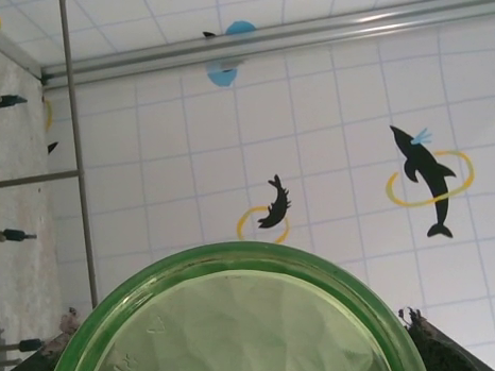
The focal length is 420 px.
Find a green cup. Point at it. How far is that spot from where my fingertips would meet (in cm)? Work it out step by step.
Where the fingertips would meet: at (245, 347), depth ≈ 9.6 cm
Green cup: at (235, 346), depth ≈ 9.2 cm
Ahead = object depth - fingertip depth = 9.2 - 9.6 = -0.4 cm
Right of the fingertips ≈ -0.2 cm
Down from the fingertips ≈ -0.1 cm
Straight-line distance = sqrt(ahead^2 + right^2 + down^2) = sqrt((-0.4)^2 + (-0.2)^2 + (-0.1)^2) = 0.5 cm
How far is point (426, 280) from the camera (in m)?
0.626
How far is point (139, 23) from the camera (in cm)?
58.5
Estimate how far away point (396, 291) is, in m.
0.627
